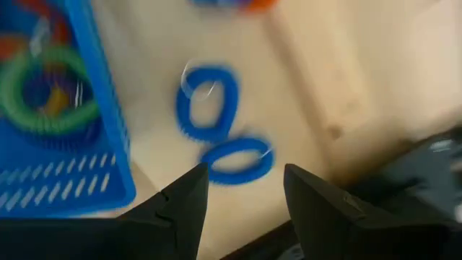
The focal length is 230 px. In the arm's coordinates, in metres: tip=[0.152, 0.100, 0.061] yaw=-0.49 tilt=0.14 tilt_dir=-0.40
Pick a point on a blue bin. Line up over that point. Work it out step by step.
Blue bin: pixel (60, 183)
Going straight down, the gripper lands at: (230, 125)
Error right in the picture ≈ -0.109 m
Error up in the picture ≈ -0.024 m
Picture right, in the arm's axes = (cos(yaw), sin(yaw)) = (cos(-0.49), sin(-0.49)) = (0.882, -0.471)
Picture up, in the arm's axes = (-sin(yaw), cos(yaw)) = (0.471, 0.882)
Move = error right × picture right + error up × picture up = -0.109 × (0.882, -0.471) + (-0.024) × (0.471, 0.882) = (-0.107, 0.030) m
Goal = tip + move = (0.152, 0.100) + (-0.107, 0.030) = (0.045, 0.130) m
Length of the move = √((-0.107)² + 0.030²) = 0.111 m
Already lined up (within 0.02 m)? 0.111 ≥ 0.02, so no
